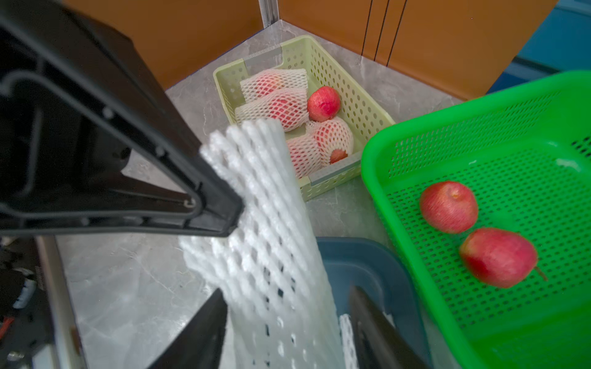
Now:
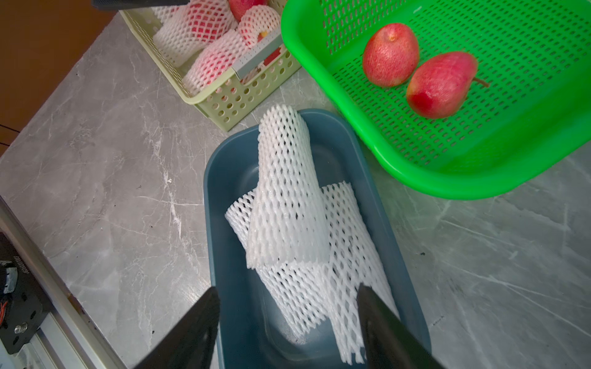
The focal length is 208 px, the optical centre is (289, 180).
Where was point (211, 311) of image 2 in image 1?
on the gripper
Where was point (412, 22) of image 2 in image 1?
[466, 172]
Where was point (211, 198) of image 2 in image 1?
hidden
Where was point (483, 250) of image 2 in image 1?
out of view
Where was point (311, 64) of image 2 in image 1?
[387, 211]
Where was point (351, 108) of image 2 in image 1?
[422, 273]
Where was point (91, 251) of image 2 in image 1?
[113, 290]
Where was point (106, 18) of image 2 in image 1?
[193, 69]
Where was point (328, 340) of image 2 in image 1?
out of view
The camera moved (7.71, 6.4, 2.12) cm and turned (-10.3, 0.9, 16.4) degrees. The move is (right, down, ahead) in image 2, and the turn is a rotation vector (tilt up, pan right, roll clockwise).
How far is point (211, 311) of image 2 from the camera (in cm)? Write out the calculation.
Same point in image 1: it moves with the camera, so can't triangulate
Depth ≈ 8.5 cm
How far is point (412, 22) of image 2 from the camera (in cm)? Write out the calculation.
Same point in image 1: (466, 172)
Lens distortion: small, but non-square pixels can throw off triangulation
Depth ≈ 29.5 cm
